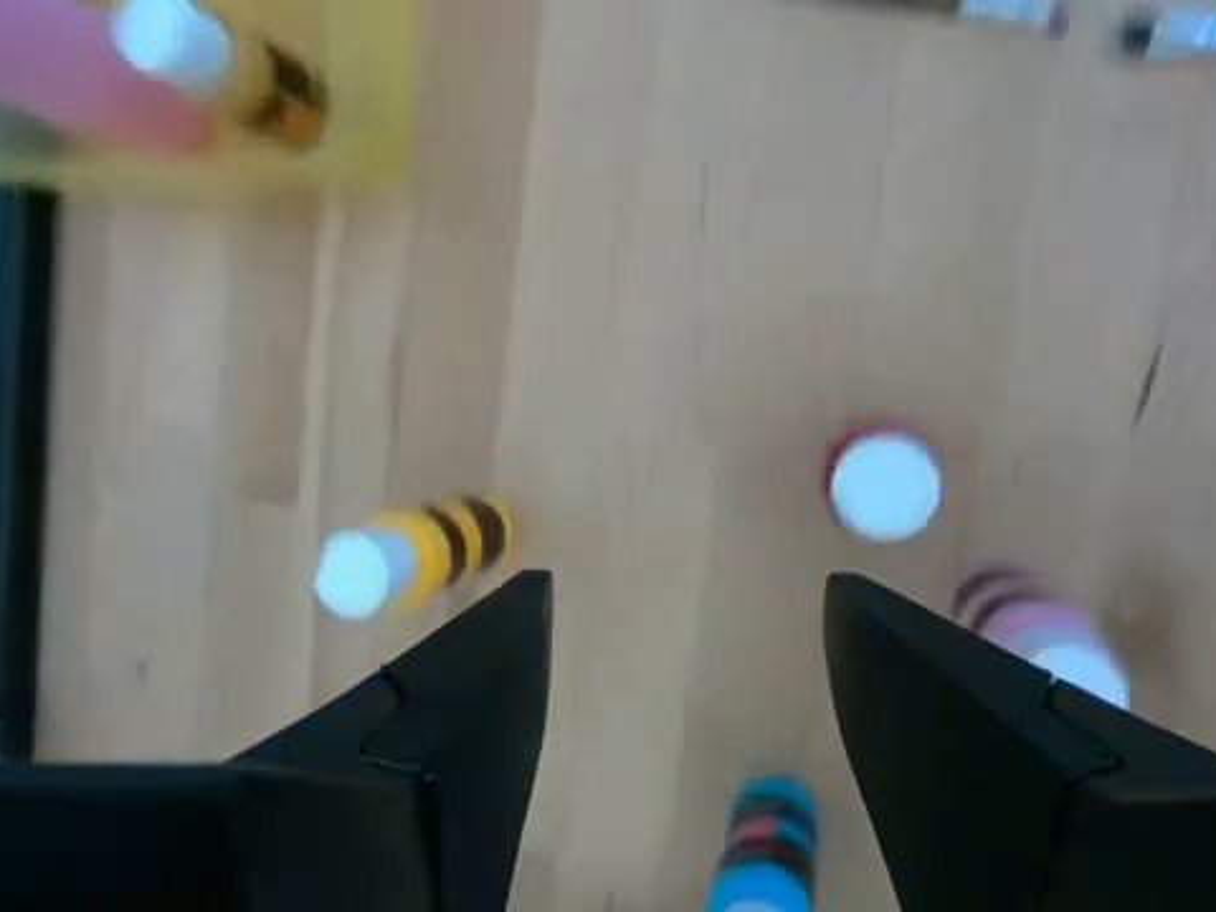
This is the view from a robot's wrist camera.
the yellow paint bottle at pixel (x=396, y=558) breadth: 3.2 centimetres
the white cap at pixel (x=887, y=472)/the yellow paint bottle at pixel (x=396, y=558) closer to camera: the white cap
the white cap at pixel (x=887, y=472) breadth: 2.8 centimetres
